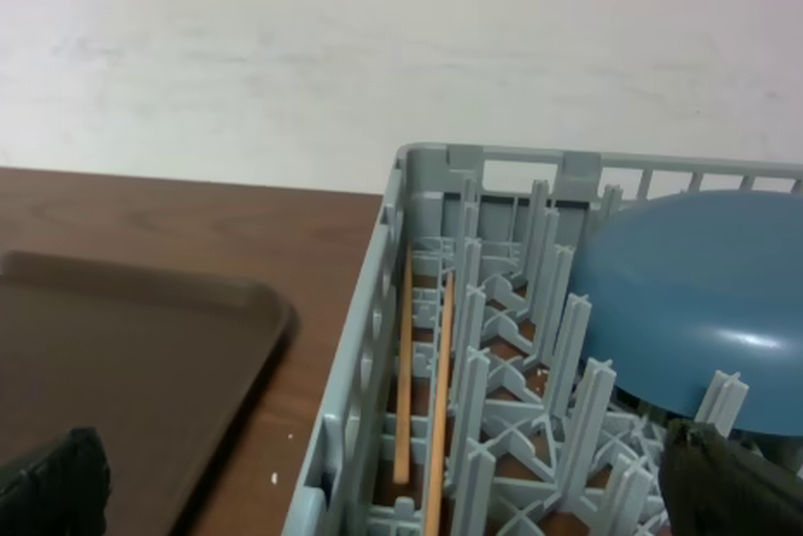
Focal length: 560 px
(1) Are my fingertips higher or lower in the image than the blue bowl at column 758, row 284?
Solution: lower
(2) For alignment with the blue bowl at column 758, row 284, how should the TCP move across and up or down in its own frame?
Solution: right: 19.1 centimetres, then down: 5.1 centimetres
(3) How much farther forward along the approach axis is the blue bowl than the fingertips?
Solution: 17.7 centimetres
